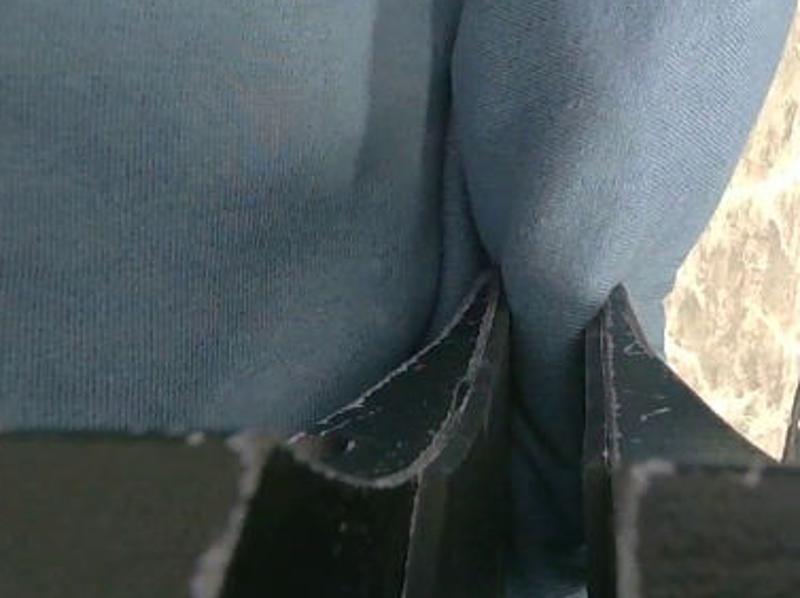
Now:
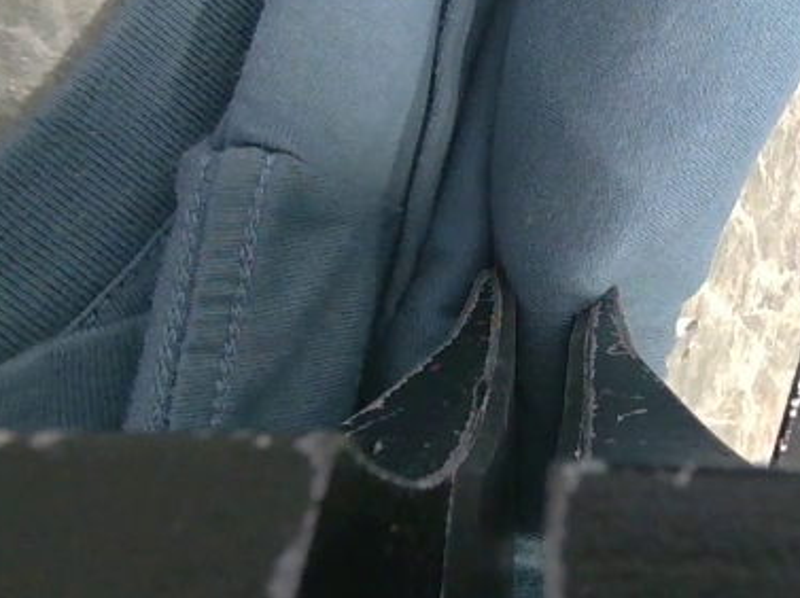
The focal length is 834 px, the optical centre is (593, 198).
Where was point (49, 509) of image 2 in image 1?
on the gripper
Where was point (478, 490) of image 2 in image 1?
on the gripper
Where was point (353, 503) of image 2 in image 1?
on the gripper
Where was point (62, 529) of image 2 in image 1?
on the gripper
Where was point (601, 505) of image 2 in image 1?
on the gripper
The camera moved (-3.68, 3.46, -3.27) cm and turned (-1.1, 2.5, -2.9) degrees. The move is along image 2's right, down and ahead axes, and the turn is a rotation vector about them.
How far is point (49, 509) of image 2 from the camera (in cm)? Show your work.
Match in image 1: it moves with the camera, so can't triangulate
Estimated depth: about 3.2 cm
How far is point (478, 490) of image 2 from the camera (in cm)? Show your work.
Match in image 1: it moves with the camera, so can't triangulate
Estimated depth: about 6.6 cm
